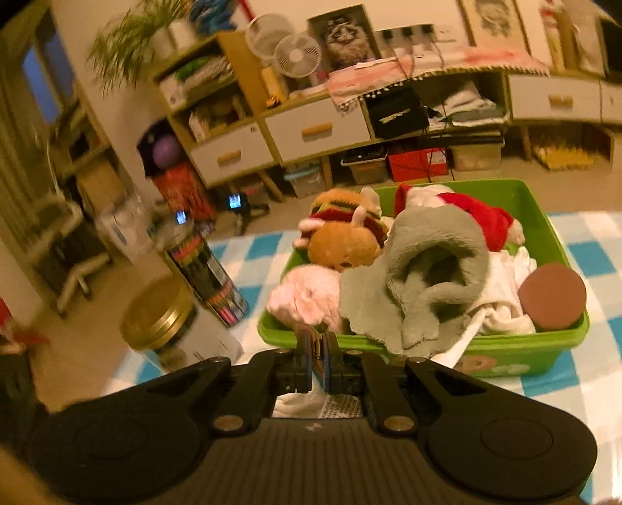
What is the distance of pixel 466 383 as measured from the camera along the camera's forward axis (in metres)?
0.067

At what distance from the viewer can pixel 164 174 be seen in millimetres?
1266

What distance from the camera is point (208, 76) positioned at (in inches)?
34.88

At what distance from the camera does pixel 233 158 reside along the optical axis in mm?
1128

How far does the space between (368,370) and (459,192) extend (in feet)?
0.889

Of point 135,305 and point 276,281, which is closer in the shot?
point 135,305

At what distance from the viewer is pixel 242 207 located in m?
1.144

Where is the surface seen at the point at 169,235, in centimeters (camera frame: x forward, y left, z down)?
(28.2, 15.0, -1.9)

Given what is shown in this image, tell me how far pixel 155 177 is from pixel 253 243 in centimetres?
113.4

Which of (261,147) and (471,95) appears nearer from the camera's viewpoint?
(471,95)

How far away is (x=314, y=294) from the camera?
217mm

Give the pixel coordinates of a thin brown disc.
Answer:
(318, 346)

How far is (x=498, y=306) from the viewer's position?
0.504ft

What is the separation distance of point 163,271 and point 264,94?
92.3 centimetres

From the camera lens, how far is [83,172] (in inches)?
53.46

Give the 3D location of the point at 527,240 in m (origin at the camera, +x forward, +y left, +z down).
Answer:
(0.238, -0.223, -0.016)

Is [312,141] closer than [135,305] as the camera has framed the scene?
No

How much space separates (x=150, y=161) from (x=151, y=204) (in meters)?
0.365
